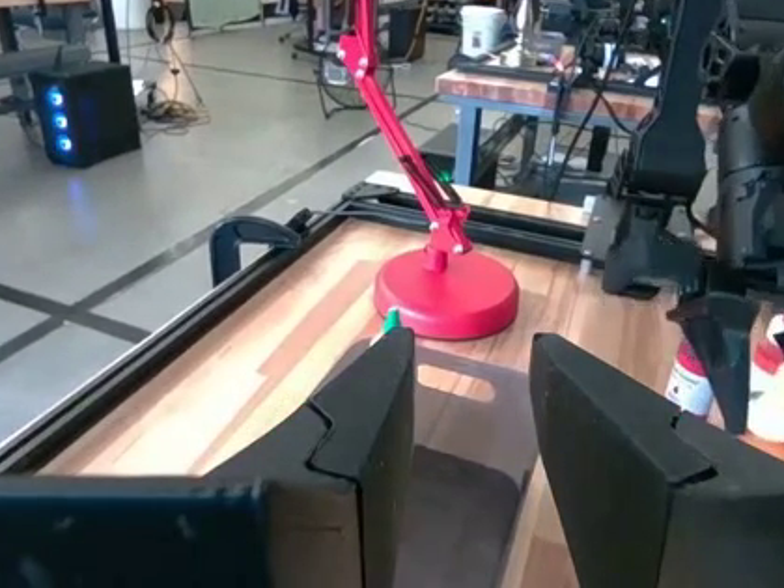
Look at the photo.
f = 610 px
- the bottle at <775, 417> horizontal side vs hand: right
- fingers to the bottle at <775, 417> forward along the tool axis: 8.0 inches
